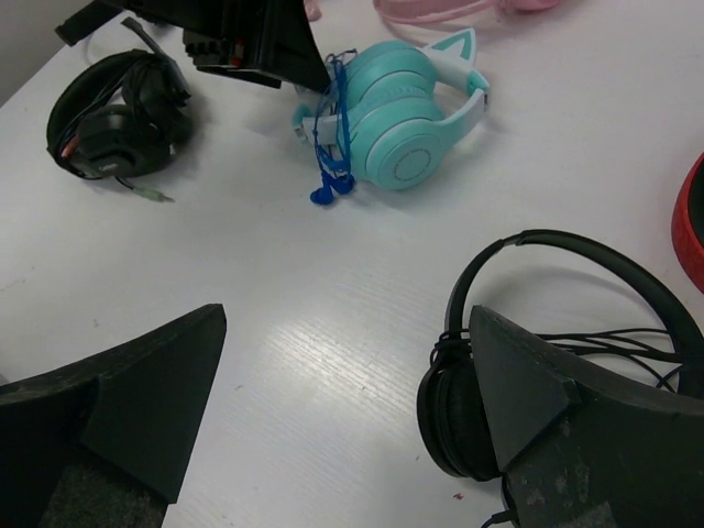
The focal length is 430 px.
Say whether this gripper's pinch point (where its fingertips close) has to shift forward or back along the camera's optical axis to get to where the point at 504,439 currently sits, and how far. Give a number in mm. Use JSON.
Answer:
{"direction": "back", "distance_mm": 34}

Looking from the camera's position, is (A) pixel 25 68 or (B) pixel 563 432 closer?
(B) pixel 563 432

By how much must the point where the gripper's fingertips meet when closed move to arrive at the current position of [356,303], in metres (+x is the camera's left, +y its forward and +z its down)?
(-0.002, 0.197, 0.015)

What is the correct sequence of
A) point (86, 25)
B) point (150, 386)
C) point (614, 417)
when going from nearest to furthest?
point (614, 417) → point (150, 386) → point (86, 25)

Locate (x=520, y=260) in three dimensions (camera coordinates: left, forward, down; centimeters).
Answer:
(-12.2, 33.1, -0.1)

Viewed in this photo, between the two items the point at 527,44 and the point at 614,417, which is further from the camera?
the point at 527,44

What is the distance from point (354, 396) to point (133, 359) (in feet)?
0.778

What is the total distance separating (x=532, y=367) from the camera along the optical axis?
96 mm

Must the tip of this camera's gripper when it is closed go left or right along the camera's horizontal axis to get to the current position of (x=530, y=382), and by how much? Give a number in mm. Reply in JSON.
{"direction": "right", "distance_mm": 44}

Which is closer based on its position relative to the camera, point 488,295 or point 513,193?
point 488,295

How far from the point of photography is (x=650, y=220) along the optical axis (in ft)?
1.058

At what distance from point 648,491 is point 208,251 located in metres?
0.389

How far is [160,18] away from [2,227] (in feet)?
1.132

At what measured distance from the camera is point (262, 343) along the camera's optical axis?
34.9 cm

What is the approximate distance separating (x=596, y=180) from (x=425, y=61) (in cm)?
17.1

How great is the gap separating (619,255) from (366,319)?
180mm

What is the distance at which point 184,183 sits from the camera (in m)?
0.446

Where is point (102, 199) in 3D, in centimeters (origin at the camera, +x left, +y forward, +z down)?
(28.0, 46.3, -6.6)

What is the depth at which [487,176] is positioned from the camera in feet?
1.215

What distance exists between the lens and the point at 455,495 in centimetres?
27.3

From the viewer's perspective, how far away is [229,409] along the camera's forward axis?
33.1 centimetres

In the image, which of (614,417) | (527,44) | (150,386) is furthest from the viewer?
(527,44)

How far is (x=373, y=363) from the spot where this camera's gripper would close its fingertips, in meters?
0.183

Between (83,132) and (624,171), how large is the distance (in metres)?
0.489

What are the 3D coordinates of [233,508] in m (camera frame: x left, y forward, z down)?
(0.090, 0.299, 0.174)

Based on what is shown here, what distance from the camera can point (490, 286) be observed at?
0.328 m

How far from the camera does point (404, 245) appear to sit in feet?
1.178
